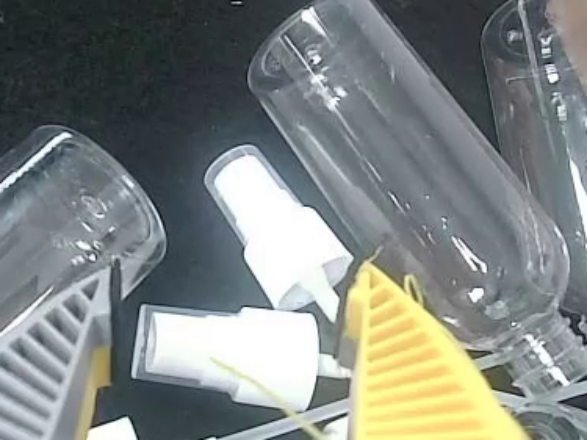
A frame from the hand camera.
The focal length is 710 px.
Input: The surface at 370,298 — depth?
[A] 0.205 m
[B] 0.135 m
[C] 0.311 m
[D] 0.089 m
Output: B
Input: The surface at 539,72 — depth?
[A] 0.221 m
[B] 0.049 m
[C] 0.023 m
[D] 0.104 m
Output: A
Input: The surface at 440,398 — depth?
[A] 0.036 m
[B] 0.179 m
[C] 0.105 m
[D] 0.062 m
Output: C
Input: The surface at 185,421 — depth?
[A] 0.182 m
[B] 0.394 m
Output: A
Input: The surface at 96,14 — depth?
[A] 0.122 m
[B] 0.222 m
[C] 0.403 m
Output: B
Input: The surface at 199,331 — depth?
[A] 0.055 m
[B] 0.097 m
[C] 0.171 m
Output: C
